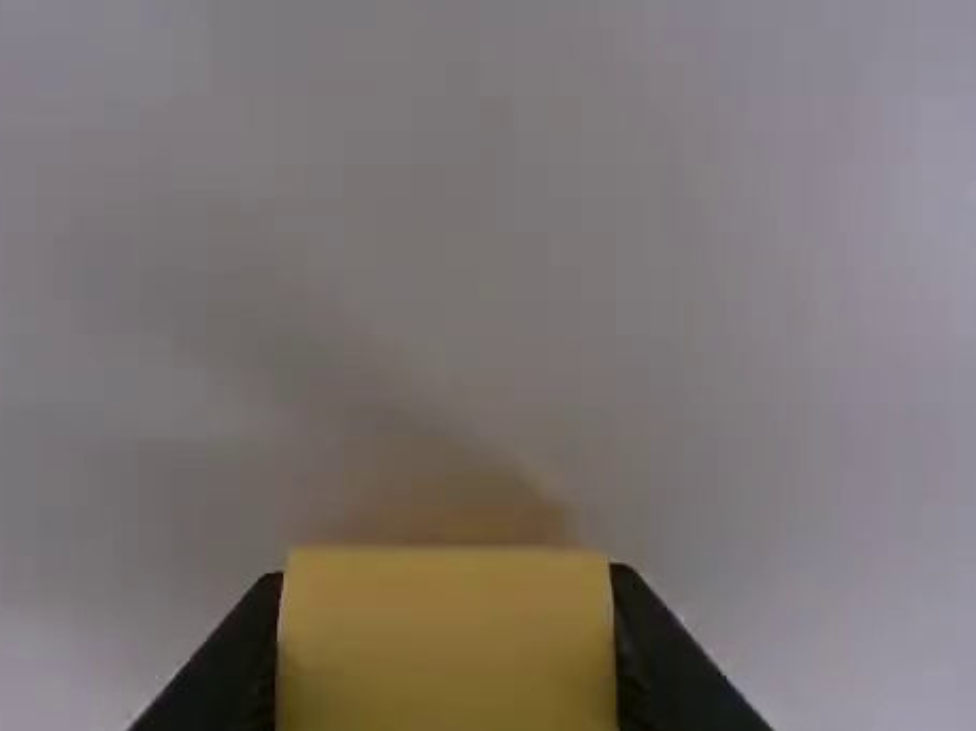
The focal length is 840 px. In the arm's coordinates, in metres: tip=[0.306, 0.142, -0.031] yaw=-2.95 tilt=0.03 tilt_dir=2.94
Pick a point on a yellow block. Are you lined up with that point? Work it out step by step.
Yellow block: pixel (448, 674)
Going straight down, the gripper lands at: (454, 616)
Gap right in the picture ≈ -0.001 m
Gap up in the picture ≈ 0.008 m (measured parallel to the ground, though from here the point appears below the landing spot)
Picture right, in the arm's axes = (cos(yaw), sin(yaw)) = (cos(-2.95), sin(-2.95)) = (-0.982, -0.190)
Picture up, in the arm's axes = (-sin(yaw), cos(yaw)) = (0.190, -0.982)
Move = gap right × picture right + gap up × picture up = -0.001 × (-0.982, -0.190) + 0.008 × (0.190, -0.982) = (0.003, -0.008) m
New position = tip + move = (0.306, 0.142) + (0.003, -0.008) = (0.309, 0.134) m
Distance to move = √(0.003² + (-0.008)²) = 0.009 m
Lined up (within 0.02 m)? 0.009 < 0.02, so yes
